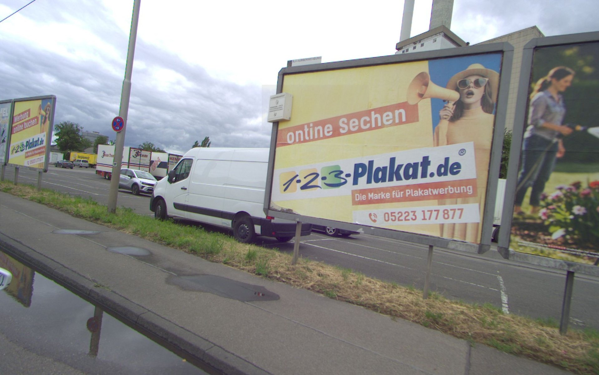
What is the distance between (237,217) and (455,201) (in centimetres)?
549

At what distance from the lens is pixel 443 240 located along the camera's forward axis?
4350mm

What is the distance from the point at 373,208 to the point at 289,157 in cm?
187

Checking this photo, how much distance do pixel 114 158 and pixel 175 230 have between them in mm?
35549

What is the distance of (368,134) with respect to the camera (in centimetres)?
507

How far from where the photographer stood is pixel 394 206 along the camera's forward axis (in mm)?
4789

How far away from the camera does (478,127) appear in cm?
428

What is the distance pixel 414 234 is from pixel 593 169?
2.17m

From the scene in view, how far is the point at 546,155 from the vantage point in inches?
151

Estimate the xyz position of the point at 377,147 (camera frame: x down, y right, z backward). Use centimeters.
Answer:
(-75, 124, -498)

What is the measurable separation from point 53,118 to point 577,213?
48.1 feet

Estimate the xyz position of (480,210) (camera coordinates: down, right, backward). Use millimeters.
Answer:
(188, 2457, -4207)

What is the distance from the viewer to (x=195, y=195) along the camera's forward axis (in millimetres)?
8956

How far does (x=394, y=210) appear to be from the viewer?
4.79 m

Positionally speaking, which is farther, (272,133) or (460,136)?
(272,133)

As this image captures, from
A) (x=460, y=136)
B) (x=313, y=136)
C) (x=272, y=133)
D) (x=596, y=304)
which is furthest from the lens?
(x=596, y=304)

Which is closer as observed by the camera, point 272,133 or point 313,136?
point 313,136

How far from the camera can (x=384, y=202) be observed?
487cm

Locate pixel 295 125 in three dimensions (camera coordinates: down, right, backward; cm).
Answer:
(-127, -11, -579)

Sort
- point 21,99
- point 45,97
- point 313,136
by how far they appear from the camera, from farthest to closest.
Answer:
point 21,99 > point 45,97 > point 313,136

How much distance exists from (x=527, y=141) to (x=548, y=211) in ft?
2.91

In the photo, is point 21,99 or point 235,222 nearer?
point 235,222

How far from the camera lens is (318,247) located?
9.07 metres
